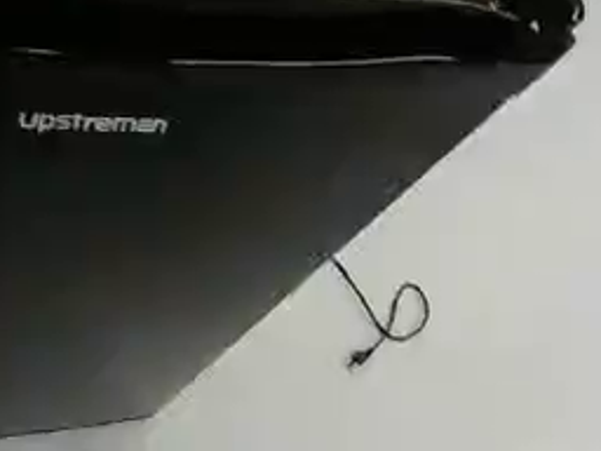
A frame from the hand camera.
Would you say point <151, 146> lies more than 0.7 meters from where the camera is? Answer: no
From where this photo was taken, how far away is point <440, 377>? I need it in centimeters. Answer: The distance from the camera to point <440, 377> is 130.0 centimeters.
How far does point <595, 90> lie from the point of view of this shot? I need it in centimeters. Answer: The estimated depth of point <595, 90> from the camera is 219.0 centimeters.
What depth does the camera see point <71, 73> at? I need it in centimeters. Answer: The estimated depth of point <71, 73> from the camera is 24.8 centimeters.
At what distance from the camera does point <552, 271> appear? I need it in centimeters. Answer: From the viewpoint of this photo, point <552, 271> is 165.4 centimeters away.
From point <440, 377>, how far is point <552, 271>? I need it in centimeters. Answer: The estimated distance from point <552, 271> to point <440, 377> is 51.4 centimeters.
